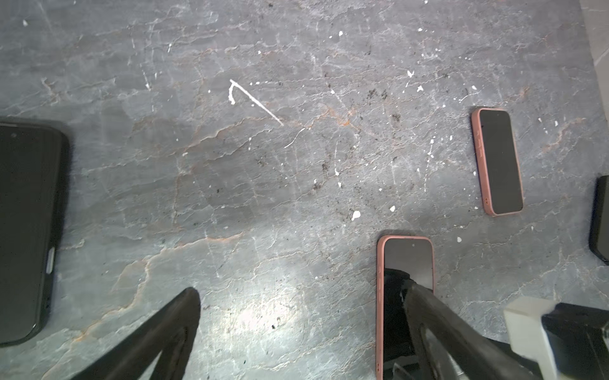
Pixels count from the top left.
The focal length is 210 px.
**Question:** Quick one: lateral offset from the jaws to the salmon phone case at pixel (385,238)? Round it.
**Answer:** right: 10 centimeters

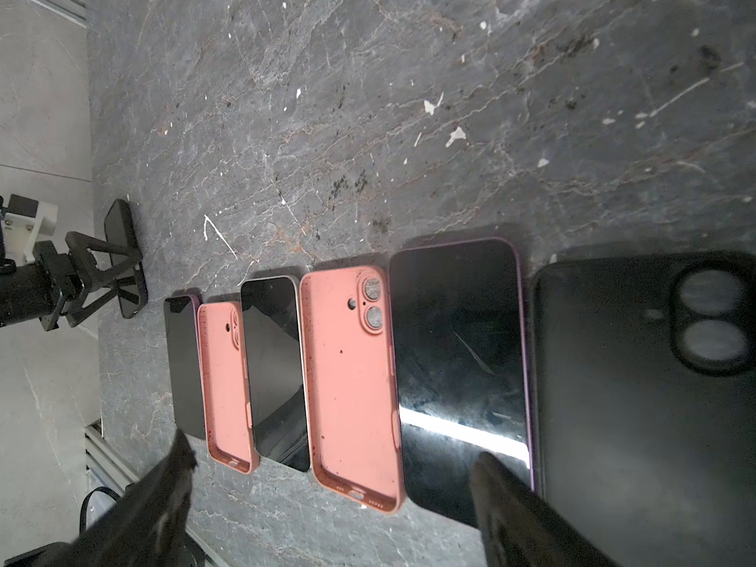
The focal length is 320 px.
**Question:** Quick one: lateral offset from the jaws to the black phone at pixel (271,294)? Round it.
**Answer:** left: 5 centimeters

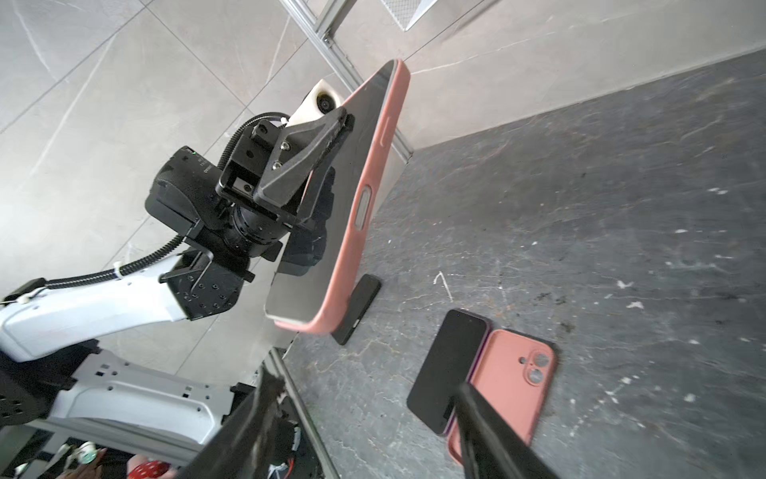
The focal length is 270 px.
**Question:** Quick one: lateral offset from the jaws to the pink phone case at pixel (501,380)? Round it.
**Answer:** right: 16 centimeters

